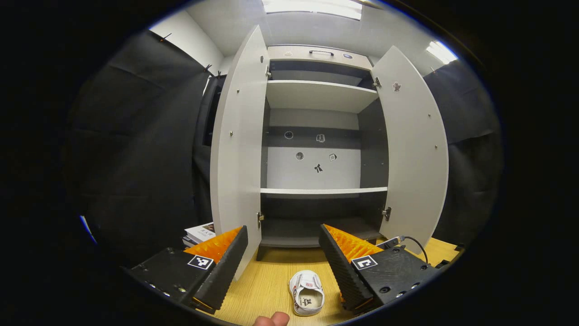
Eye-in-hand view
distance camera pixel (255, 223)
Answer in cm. About 35.8 cm from the camera.
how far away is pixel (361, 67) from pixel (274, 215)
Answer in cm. Close to 90.3 cm.
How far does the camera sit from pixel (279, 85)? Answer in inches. 18.7 in from the camera.
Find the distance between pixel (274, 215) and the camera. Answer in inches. 26.0 in.
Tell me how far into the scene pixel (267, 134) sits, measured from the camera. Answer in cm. Depth: 62.6 cm.
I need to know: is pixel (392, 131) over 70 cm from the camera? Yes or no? No.
